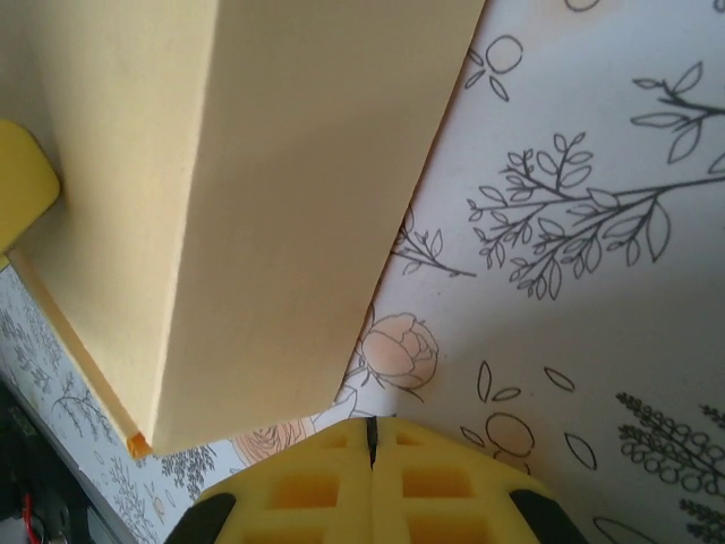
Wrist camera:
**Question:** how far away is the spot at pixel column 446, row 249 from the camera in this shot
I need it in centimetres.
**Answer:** 8.1 centimetres

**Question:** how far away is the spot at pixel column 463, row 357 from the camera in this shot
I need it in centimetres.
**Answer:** 8.2 centimetres

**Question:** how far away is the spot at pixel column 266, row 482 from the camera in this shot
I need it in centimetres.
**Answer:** 6.6 centimetres

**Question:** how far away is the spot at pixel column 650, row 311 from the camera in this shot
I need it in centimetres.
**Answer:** 6.2 centimetres

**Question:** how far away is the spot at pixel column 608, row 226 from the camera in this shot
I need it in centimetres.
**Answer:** 6.3 centimetres

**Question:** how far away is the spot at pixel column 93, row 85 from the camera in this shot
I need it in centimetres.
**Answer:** 6.9 centimetres

